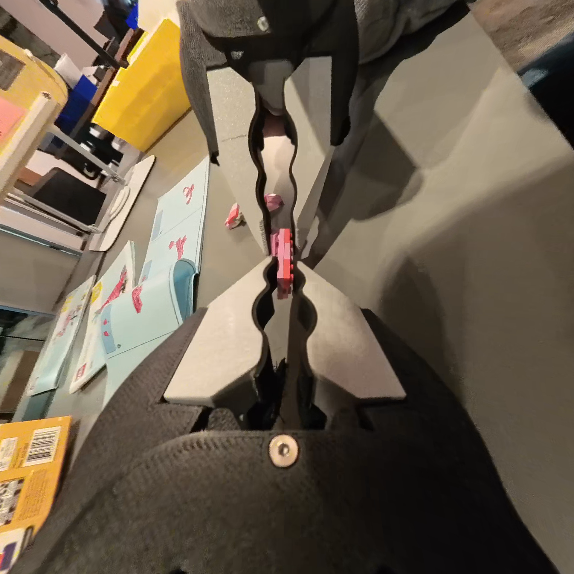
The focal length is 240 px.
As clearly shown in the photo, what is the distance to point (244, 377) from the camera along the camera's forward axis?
0.069 m

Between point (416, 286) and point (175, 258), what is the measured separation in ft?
0.863

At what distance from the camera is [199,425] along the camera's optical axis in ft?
0.194

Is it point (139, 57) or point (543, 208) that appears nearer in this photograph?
point (543, 208)

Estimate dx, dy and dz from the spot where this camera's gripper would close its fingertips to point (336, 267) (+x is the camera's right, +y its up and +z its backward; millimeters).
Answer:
(33, -2, -9)

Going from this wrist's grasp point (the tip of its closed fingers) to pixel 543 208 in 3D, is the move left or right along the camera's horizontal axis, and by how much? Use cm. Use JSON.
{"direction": "right", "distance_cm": 11.6}

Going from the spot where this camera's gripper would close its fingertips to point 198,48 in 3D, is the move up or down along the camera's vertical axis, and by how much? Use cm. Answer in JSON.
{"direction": "up", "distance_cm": 10.9}

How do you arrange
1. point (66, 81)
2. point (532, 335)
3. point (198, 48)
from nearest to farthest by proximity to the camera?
point (532, 335) < point (198, 48) < point (66, 81)

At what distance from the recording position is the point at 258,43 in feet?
0.406

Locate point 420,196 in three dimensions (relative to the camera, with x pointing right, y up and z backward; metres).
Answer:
(0.080, 0.054, -0.144)

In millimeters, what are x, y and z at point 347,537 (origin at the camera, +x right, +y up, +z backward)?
(10, -41, -40)

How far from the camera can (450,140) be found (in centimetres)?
14.6

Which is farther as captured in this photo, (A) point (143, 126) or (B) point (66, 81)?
(B) point (66, 81)

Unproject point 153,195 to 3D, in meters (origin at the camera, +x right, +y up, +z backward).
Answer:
(-0.238, 0.163, -0.430)

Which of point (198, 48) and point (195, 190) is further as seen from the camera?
point (195, 190)

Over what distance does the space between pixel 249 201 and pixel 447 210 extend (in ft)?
0.367

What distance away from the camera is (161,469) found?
0.155 ft

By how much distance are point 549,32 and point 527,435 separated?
4.625 feet

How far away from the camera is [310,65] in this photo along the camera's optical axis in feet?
0.406

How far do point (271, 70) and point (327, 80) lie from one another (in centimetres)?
3.8

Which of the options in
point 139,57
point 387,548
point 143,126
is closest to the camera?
point 387,548

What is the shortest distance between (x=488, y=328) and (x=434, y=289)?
27mm

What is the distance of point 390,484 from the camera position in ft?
0.150

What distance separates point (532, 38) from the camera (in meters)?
0.837

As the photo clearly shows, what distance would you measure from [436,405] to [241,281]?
0.085 m

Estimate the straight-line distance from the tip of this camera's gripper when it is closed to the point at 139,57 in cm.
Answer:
51.5

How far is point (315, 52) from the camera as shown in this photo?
0.123m
